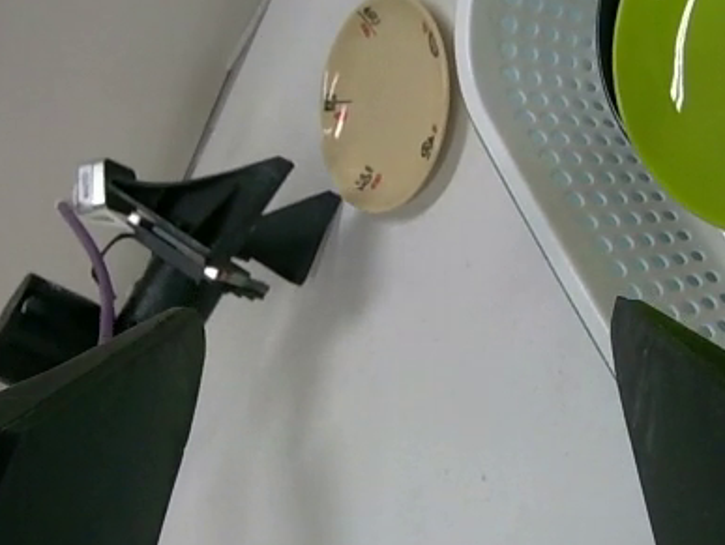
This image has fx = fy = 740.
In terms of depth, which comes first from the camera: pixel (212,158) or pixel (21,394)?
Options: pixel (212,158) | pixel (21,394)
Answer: pixel (21,394)
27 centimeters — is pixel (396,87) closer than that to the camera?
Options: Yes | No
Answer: No
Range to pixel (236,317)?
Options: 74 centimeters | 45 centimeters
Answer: 74 centimeters
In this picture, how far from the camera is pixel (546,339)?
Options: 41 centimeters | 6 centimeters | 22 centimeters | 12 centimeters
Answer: 41 centimeters
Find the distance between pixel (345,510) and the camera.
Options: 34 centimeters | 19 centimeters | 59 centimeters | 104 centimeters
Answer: 59 centimeters
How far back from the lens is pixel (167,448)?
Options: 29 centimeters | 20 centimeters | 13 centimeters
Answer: 13 centimeters
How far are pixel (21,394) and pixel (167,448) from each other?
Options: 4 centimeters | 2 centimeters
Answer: 4 centimeters
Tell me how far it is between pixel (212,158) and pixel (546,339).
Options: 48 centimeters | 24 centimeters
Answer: 48 centimeters
